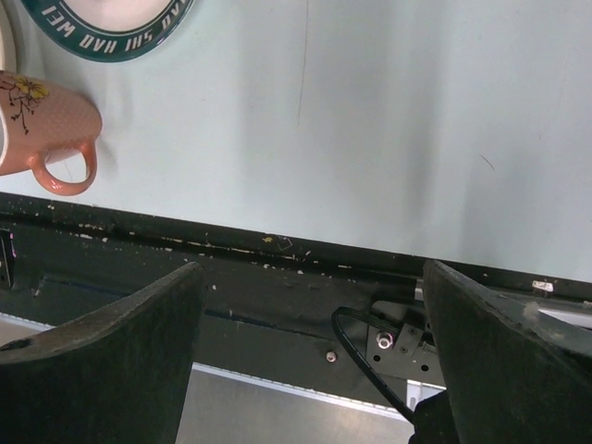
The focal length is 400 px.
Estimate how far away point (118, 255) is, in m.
0.408
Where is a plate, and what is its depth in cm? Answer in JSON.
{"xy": [105, 30], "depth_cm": 34.0}
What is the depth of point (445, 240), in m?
0.313
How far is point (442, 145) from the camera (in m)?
0.296
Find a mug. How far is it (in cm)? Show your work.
Pixel: (10, 124)
Edge pixels: (1, 175), (19, 75)
Size in the image = √((19 − 1)² + (175 − 75)²) = 102 px
Actual size ≈ 7.7 cm
Depth = focal length × actual size / size in the image = 400 × 7.7 / 102 = 30.2 cm
